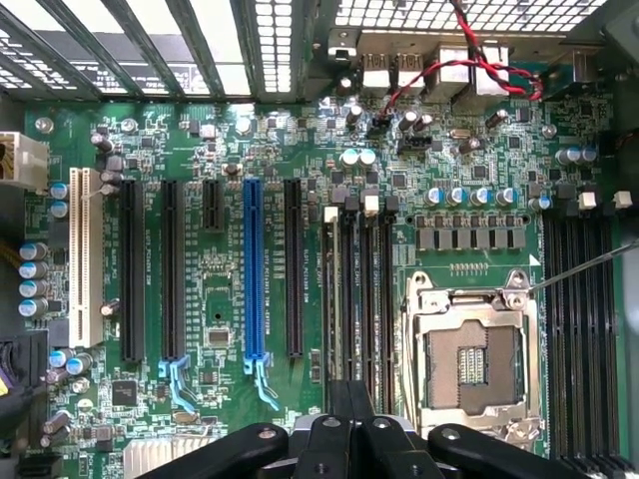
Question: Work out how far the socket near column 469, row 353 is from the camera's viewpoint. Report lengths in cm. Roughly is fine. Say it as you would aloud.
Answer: twenty-one centimetres

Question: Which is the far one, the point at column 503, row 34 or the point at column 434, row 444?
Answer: the point at column 503, row 34

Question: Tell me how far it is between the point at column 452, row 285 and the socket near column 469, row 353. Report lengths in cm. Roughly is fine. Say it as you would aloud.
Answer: four centimetres

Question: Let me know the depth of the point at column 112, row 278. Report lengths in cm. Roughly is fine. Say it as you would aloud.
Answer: twenty centimetres

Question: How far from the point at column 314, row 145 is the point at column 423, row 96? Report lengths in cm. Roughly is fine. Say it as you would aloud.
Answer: seven centimetres

